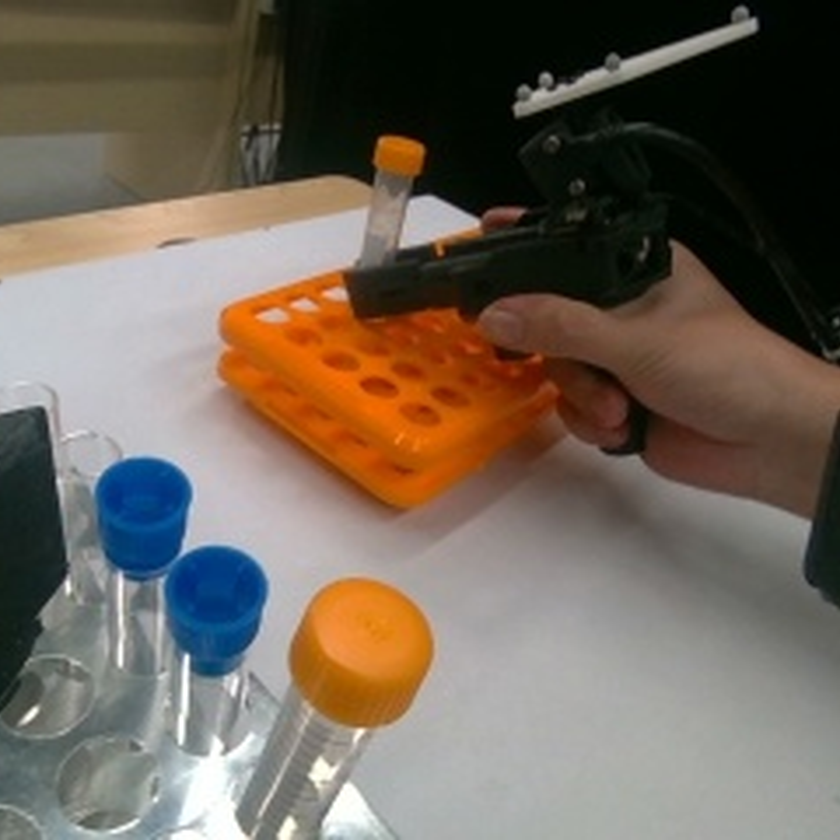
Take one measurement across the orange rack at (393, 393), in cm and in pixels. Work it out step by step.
Actual span ≈ 13.4 cm
Edges: (255, 294), (494, 453)
Span in pixels = √((494 − 255)² + (453 − 294)²) = 287 px
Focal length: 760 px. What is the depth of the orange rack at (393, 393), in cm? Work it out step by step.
Distance from the camera = focal length × actual span / span in pixels = 760 × 13.4 / 287 = 35.5 cm
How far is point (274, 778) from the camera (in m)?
0.135
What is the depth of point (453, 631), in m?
0.288
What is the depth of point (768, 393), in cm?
28.6
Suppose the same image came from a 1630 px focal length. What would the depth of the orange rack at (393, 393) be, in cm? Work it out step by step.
Distance from the camera = focal length × actual span / span in pixels = 1630 × 13.4 / 287 = 76.1 cm
